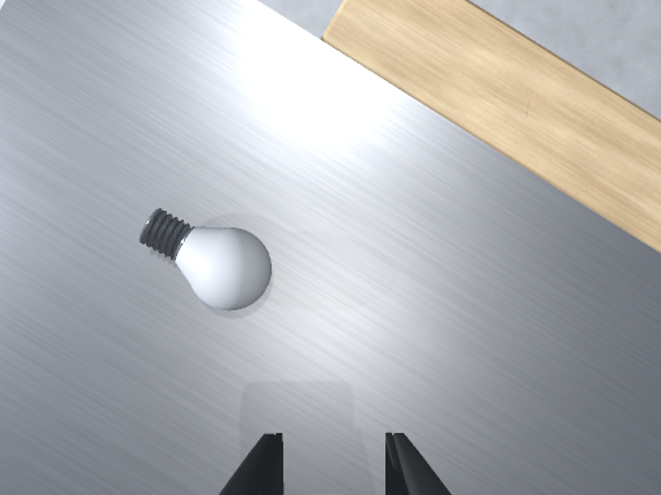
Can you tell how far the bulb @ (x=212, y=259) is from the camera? 220mm.
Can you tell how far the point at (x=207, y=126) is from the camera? 249mm.
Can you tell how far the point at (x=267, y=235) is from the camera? 253mm.
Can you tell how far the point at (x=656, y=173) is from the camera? 257mm.
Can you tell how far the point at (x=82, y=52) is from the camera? 245mm.
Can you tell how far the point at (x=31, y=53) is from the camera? 244mm.
